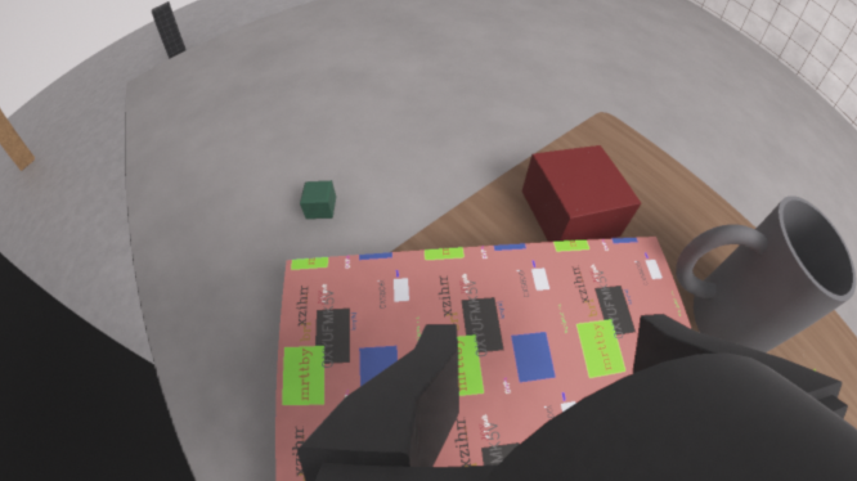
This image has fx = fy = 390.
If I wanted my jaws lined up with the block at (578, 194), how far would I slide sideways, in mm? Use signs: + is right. +43
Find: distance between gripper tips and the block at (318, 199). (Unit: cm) 17.1
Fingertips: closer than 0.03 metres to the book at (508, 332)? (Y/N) N
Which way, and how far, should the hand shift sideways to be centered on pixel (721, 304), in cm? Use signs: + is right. +12.6
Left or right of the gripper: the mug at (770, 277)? right
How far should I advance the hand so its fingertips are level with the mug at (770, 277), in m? 0.042
